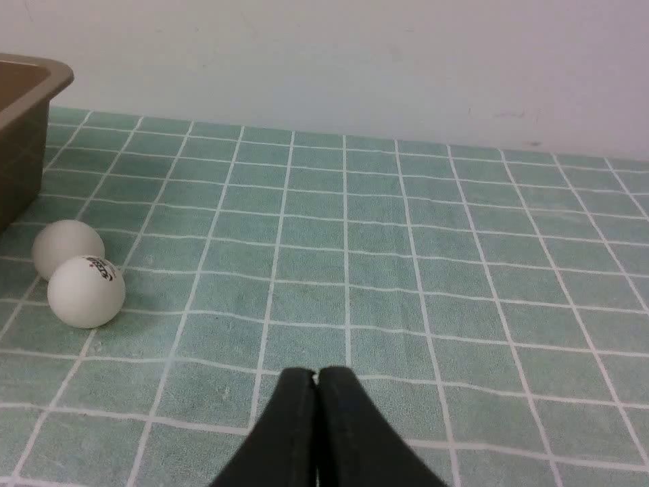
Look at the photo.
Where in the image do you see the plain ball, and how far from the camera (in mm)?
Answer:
67,247, 353 mm
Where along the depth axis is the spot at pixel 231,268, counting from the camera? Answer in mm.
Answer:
approx. 400 mm
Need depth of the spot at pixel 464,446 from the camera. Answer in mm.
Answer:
approx. 296 mm
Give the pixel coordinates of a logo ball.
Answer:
85,291
